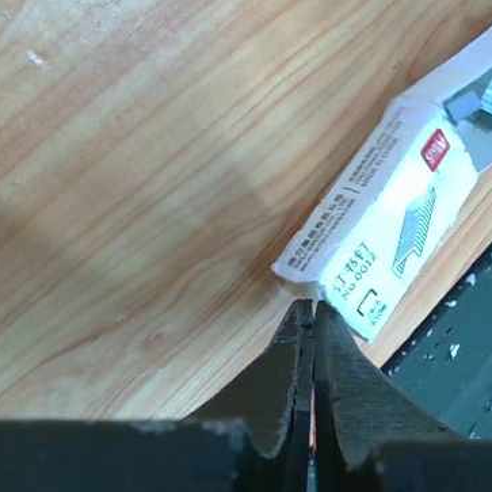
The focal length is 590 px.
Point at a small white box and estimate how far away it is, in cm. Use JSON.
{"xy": [365, 243], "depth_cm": 14.6}
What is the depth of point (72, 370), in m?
0.13
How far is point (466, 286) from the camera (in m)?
0.20
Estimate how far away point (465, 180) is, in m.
0.16
